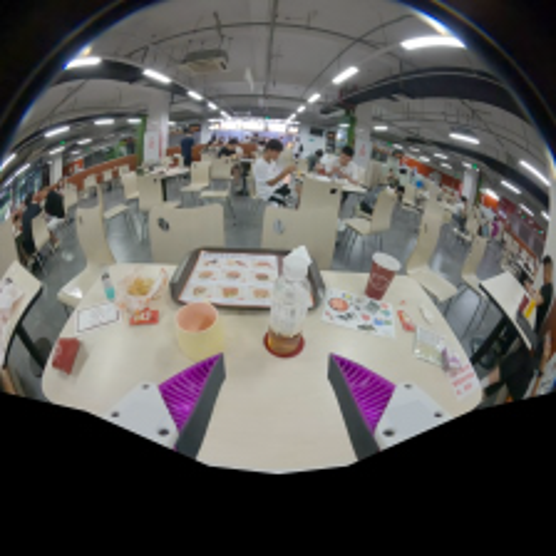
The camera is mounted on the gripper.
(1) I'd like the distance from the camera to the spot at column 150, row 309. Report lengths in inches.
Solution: About 19.6 inches
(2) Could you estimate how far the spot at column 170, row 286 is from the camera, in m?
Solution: About 0.555 meters
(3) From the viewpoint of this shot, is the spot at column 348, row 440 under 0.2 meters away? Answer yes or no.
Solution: No
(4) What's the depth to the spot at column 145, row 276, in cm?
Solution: About 60.4 centimeters
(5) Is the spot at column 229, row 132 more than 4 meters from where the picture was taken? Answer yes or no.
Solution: Yes
